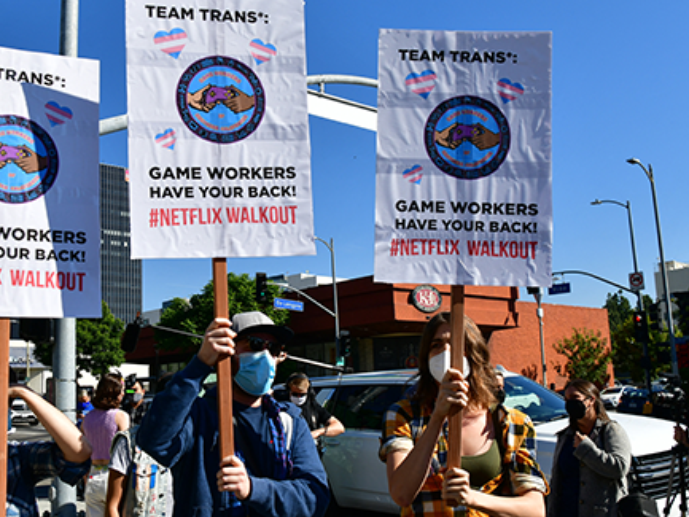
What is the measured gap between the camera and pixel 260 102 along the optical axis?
351 centimetres

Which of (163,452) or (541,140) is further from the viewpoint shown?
(541,140)

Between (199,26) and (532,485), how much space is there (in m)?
2.66

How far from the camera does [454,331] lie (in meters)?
3.23

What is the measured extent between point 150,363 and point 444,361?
61.6 meters

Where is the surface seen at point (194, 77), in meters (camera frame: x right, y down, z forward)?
(-0.73, -0.88, 3.47)

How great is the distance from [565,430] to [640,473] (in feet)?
4.23

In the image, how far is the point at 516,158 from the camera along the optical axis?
12.4 feet

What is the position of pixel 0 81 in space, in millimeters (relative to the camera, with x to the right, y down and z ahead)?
(-1682, -866, 3438)

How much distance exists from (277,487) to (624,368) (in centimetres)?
5493

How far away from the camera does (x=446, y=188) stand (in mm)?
3738

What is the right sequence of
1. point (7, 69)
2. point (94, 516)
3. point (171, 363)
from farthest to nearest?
1. point (171, 363)
2. point (94, 516)
3. point (7, 69)

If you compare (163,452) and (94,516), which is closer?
(163,452)

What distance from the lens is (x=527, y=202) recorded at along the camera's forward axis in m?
3.81

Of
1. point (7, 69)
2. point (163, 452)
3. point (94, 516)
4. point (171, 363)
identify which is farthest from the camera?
point (171, 363)

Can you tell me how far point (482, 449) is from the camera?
3373mm

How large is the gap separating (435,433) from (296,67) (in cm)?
186

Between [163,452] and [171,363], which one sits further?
[171,363]

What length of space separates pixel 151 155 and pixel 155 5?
730 millimetres

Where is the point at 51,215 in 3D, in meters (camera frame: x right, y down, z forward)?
(-1.45, -0.21, 3.49)

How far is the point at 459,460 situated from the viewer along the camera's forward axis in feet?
10.3

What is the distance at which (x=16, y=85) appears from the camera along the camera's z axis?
11.4 feet

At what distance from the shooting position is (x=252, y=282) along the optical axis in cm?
4847
